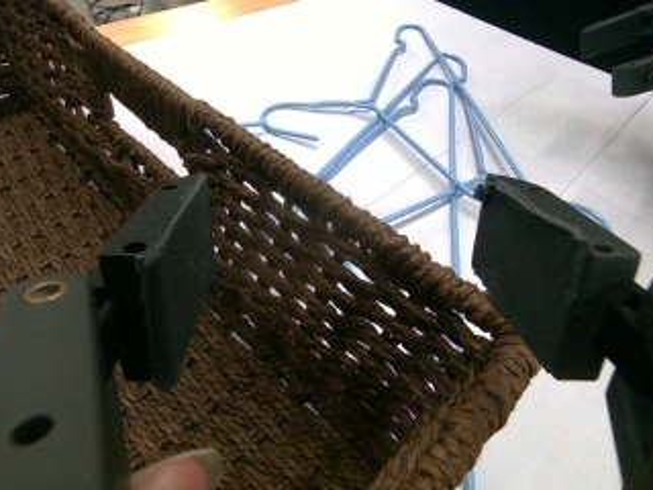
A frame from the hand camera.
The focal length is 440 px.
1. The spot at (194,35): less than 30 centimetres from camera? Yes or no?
no
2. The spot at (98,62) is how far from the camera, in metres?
Looks like 0.210 metres.
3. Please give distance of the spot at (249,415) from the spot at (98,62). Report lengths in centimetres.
roughly 18.3 centimetres
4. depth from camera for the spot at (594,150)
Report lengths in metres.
Looks like 0.408 metres.
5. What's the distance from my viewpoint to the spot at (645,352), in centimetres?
Roughly 6.9 centimetres from the viewpoint.
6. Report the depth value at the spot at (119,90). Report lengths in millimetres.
209 millimetres, roughly.
